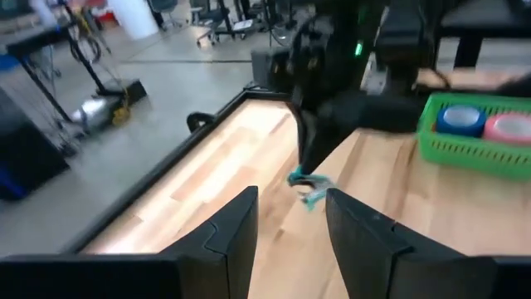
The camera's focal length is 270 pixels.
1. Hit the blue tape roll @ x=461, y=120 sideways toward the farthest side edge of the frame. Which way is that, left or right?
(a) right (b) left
(b)
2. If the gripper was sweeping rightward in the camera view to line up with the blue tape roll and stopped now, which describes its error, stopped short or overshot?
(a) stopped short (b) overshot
(a)
